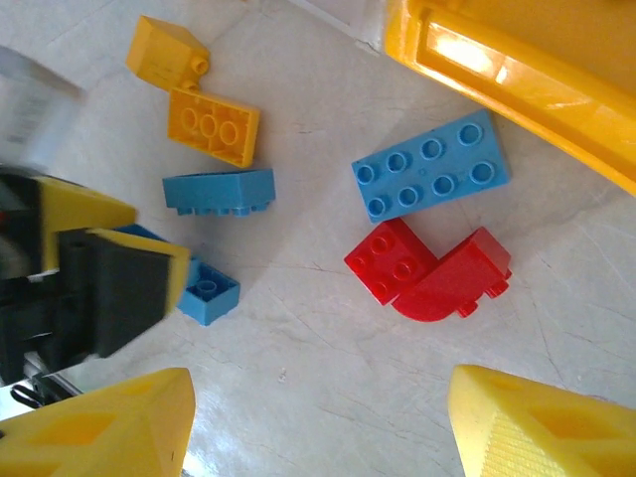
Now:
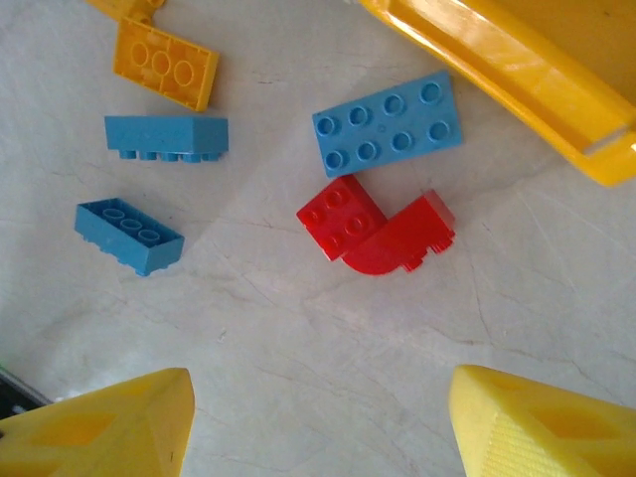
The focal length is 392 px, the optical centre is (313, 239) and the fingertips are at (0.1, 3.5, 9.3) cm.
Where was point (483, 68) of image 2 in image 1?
[522, 108]
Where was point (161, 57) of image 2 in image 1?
[208, 120]
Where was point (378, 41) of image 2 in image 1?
[412, 84]
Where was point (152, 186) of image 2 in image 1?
[209, 236]
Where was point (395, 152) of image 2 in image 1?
[437, 196]
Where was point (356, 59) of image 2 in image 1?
[392, 102]
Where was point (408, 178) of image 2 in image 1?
[456, 217]
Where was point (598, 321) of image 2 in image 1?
out of view
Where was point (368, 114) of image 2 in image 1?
[407, 159]
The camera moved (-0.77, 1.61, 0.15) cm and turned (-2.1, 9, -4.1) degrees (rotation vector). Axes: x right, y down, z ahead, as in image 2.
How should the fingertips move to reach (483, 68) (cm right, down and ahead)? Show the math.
Match in image 1: (522, 108)
Lens distortion: small
Corrected for the turn = (522, 108) rotated by (2.1, -9, 4.1) degrees = (459, 114)
Parallax in y = 114 - 68 = 46 px
Pixels from centre = 114 - 239 = -125 px
Depth = (focal length * move down - pixels from centre * move ahead) / parallax = (392 * 1.61 - (-125) * 0.15) / 46 = (631.12 - (-18.75)) / 46 = 649.87 / 46 = 14.1 cm
Right of the camera ~ 6.2 cm
Down from the camera ~ -6.3 cm
From the fingertips = (right, down, depth) - fingertips = (6.2, -6.3, 14.1) - (0.1, 3.5, 9.3) = (6.1, -9.8, 4.8) cm
Between the fingers? no
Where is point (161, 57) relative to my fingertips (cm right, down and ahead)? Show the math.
Match in image 1: (208, 120)
Lens distortion: small
Corrected for the turn = (208, 120) rotated by (2.1, -9, 4.1) degrees = (147, 87)
Parallax in y = 87 - 57 = 30 px
Pixels from centre = 87 - 239 = -152 px
Depth = (focal length * move down - pixels from centre * move ahead) / parallax = (392 * 1.61 - (-152) * 0.15) / 30 = (631.12 - (-22.8)) / 30 = 653.92 / 30 = 21.8 cm
Right of the camera ~ -8.5 cm
Down from the camera ~ -10.3 cm
From the fingertips = (right, down, depth) - fingertips = (-8.5, -10.3, 21.8) - (0.1, 3.5, 9.3) = (-8.6, -13.8, 12.5) cm
Between the fingers? no
